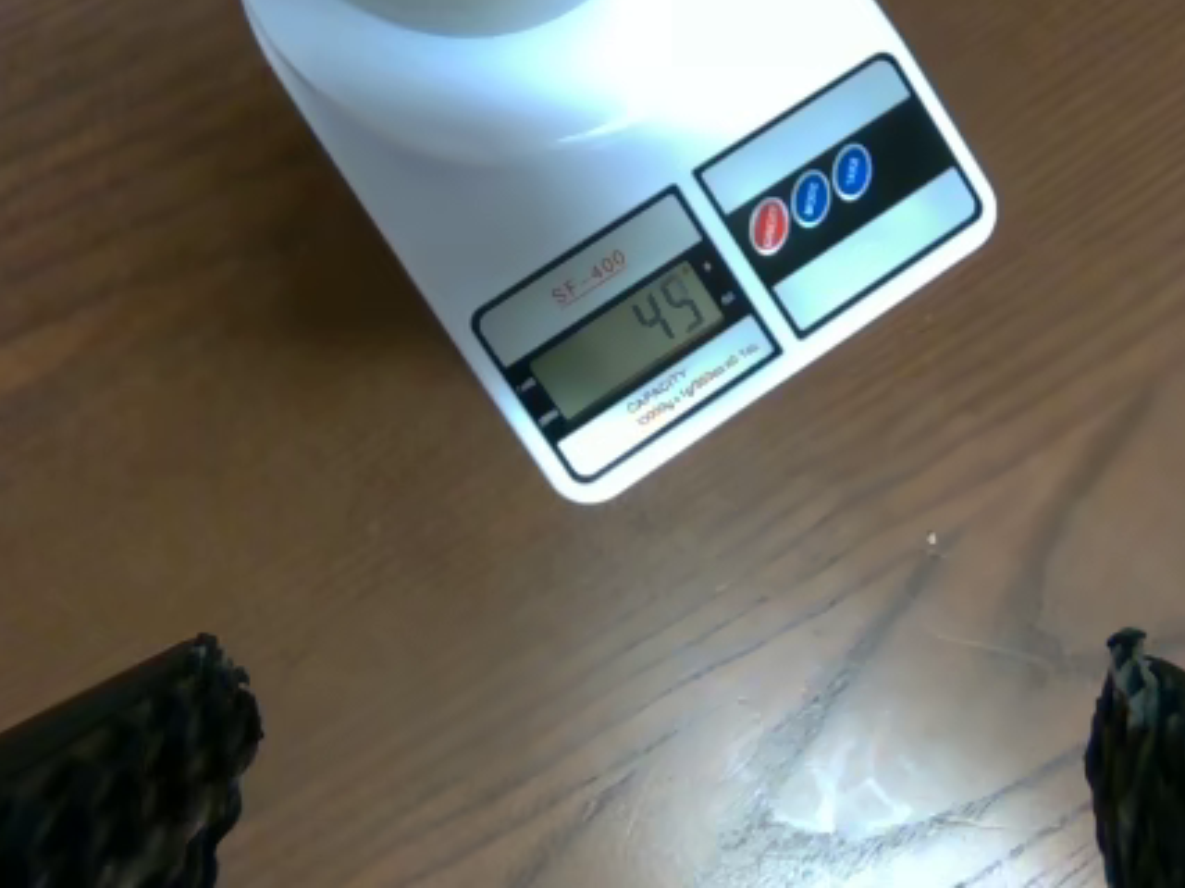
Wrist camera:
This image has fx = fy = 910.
What distance separates the blue MODE button at (853,167) from the camera (cm)?

25.5 centimetres.

Judging by the image, how wide do you think the display at (667,314) is (cm)?

1.9 centimetres.

How long is the display at (667,314), as best you can tell (cm)?

5.2 centimetres.

